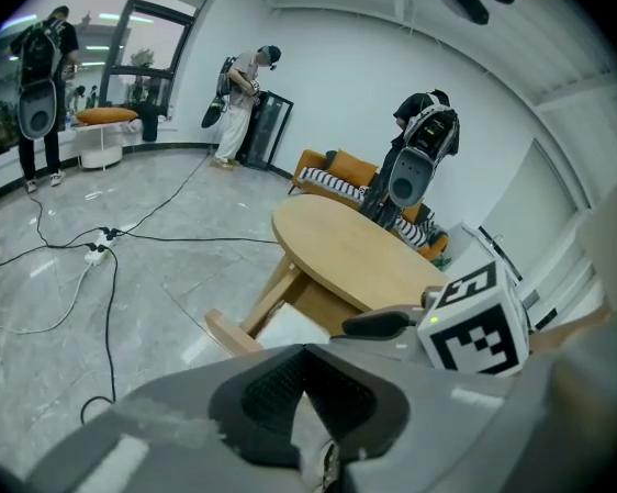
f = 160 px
| depth reading for the orange sofa near 338,171 | 6 feet |
| the surface at 182,134 range from camera | 6 feet |
| distance to the surface at 336,159 minus distance to the surface at 250,272 | 3 feet |
